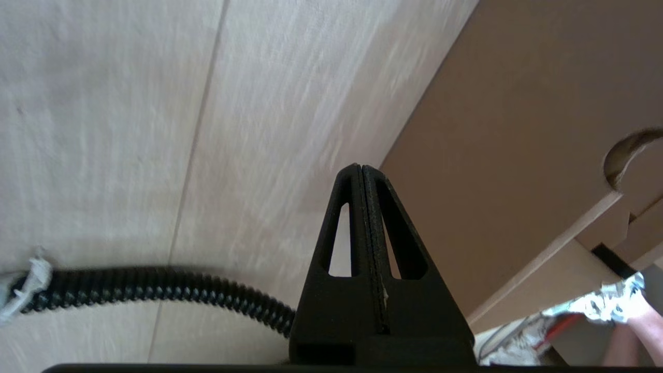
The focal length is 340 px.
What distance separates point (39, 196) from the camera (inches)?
6.5 inches

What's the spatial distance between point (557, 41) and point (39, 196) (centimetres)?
25.6 centimetres

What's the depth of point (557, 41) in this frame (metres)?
0.151 metres

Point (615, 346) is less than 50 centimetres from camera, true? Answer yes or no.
no

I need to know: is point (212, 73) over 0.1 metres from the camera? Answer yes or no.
yes

